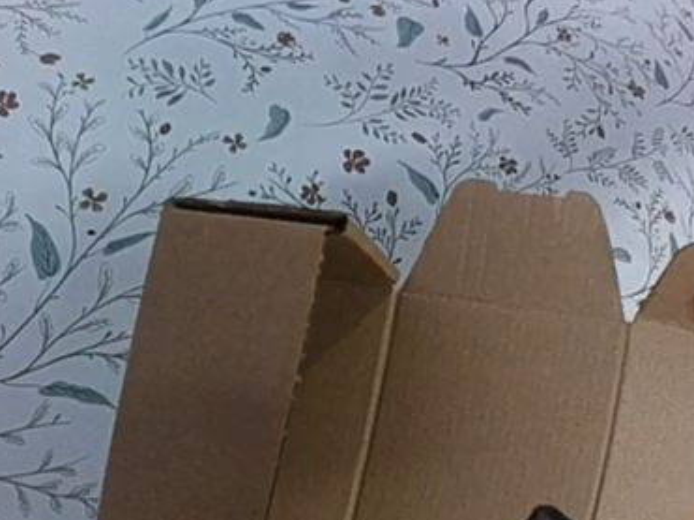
distance camera to point <139, 103> (inches)	12.9
camera proximity point <375, 447> vs point <23, 4>	point <375, 447>
point <390, 434> distance from lens (inches)	8.8
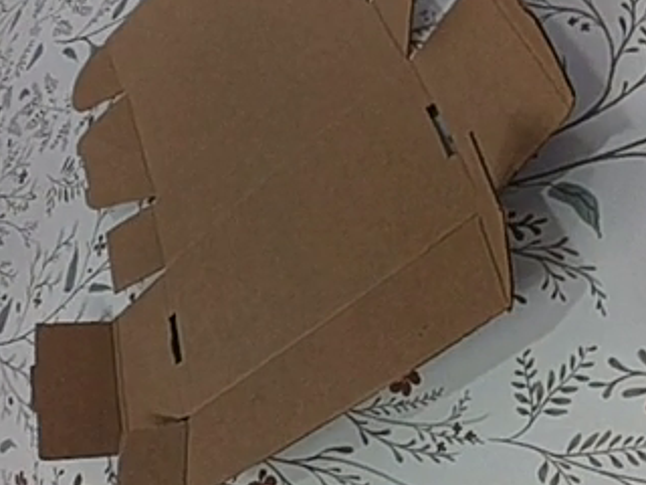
distance camera to point <182, 166> (inches)	15.5
camera proximity point <402, 249> vs point <57, 417>	point <402, 249>
point <315, 306> distance from lens (inches)	11.5
